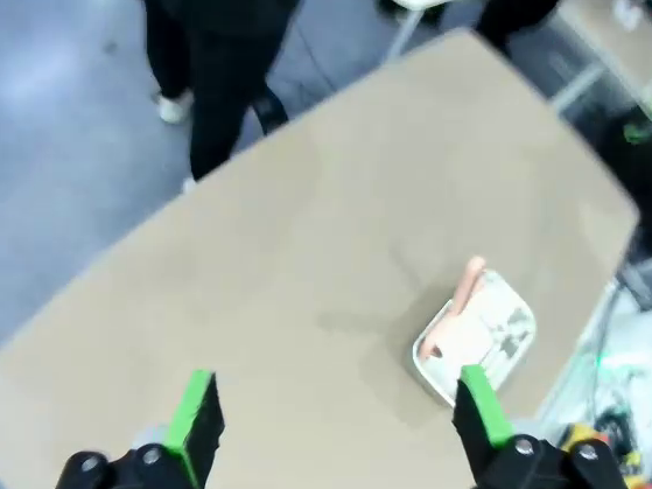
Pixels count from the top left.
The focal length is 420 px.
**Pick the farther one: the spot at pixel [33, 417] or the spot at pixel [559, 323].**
the spot at pixel [559, 323]

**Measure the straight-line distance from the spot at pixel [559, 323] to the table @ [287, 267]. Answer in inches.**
18.0 inches

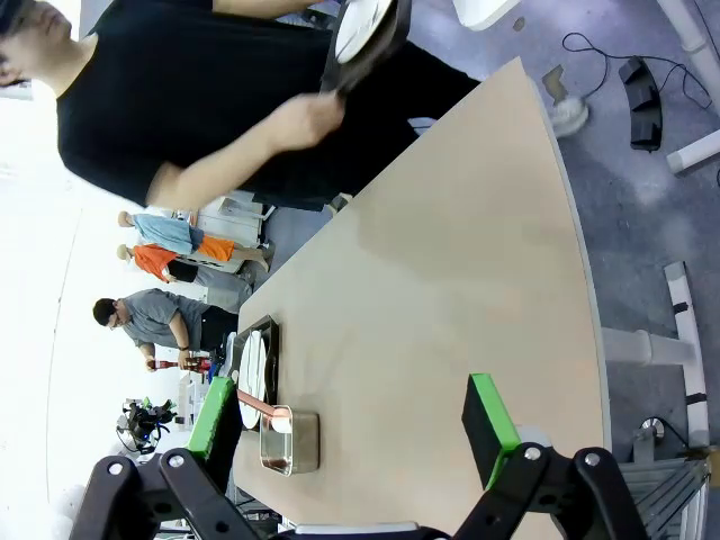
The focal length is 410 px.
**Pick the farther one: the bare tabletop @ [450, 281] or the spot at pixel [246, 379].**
the spot at pixel [246, 379]

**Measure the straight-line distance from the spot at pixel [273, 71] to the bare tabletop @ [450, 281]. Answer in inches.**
19.1 inches

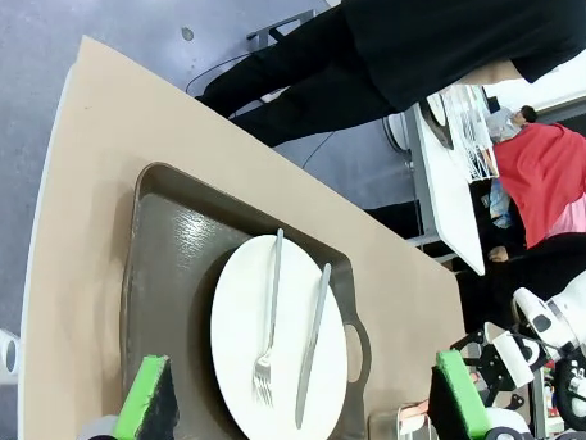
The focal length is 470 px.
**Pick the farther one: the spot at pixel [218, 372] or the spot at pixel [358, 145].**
the spot at pixel [358, 145]

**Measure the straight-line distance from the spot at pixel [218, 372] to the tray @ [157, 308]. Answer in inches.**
3.2 inches

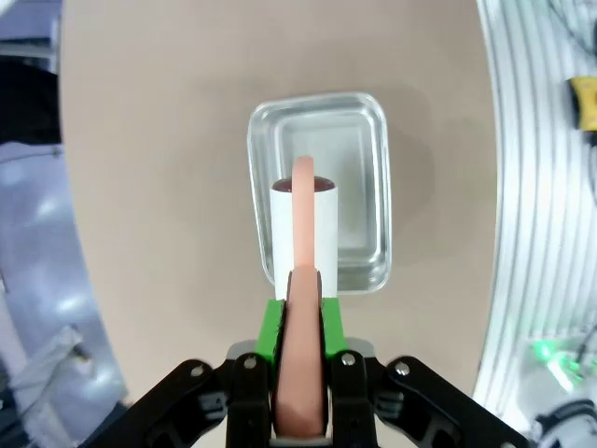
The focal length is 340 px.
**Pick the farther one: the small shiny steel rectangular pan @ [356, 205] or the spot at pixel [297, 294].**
the small shiny steel rectangular pan @ [356, 205]

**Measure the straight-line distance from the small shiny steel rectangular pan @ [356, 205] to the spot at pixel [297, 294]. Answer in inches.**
8.7 inches

